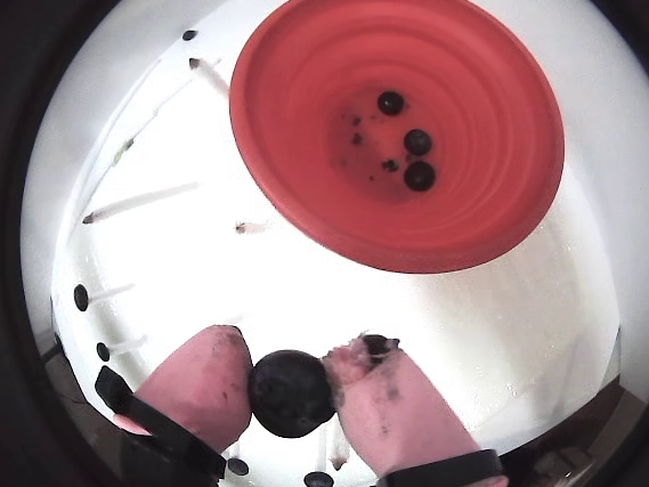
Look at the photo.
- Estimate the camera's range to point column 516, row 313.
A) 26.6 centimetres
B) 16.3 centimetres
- B
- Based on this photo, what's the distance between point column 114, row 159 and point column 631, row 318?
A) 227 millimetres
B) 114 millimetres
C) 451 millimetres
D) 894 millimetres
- A
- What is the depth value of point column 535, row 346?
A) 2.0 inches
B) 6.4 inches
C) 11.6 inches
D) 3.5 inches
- B
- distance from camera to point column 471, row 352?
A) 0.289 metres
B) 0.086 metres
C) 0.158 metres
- C
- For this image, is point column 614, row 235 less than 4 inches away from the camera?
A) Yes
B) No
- B
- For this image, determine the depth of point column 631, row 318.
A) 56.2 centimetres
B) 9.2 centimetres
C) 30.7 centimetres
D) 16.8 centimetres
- D
